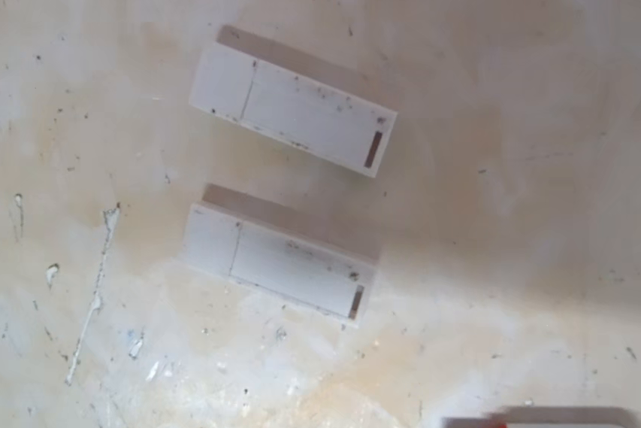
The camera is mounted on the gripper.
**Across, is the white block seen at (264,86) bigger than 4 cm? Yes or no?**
no

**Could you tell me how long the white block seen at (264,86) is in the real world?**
5.6 cm

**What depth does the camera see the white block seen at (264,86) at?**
13.7 cm

